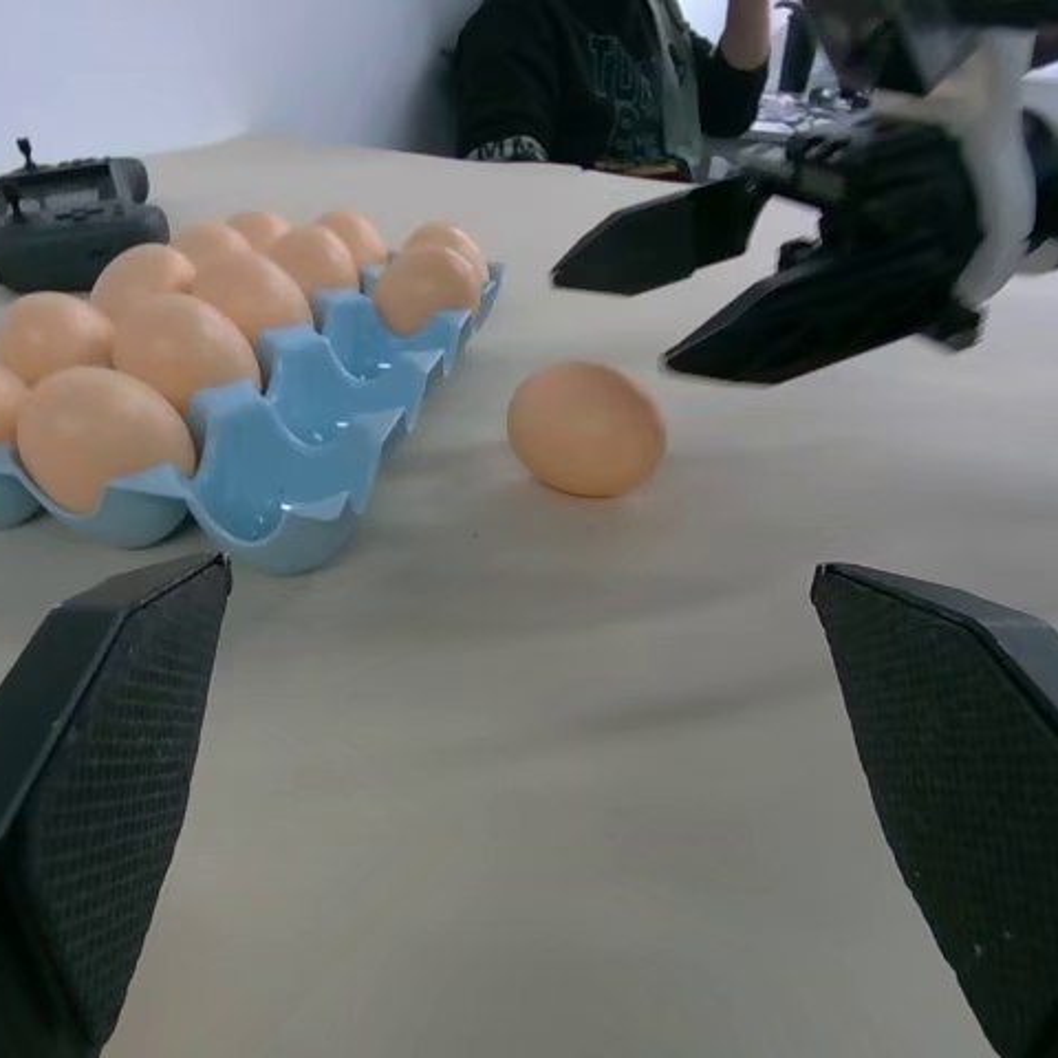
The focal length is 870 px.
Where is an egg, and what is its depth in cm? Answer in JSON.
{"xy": [587, 435], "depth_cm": 25.7}
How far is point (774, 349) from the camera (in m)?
0.23
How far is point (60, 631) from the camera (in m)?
0.07
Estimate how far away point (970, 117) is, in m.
0.22
